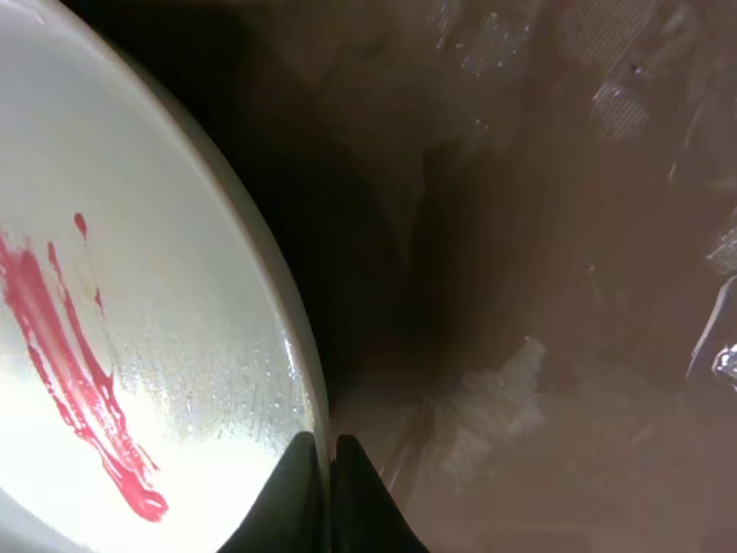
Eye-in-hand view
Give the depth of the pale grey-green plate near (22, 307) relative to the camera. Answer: From the lens, the pale grey-green plate near (22, 307) is about 115 millimeters away.
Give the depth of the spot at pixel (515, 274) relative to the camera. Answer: From the lens, the spot at pixel (515, 274) is about 90 millimeters away.
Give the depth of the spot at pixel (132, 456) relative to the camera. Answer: From the lens, the spot at pixel (132, 456) is about 123 millimeters away.
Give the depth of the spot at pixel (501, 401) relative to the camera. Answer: From the lens, the spot at pixel (501, 401) is about 101 millimeters away.
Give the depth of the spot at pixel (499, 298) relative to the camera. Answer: From the lens, the spot at pixel (499, 298) is about 93 millimeters away.
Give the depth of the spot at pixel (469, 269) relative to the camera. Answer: From the lens, the spot at pixel (469, 269) is about 92 millimeters away.
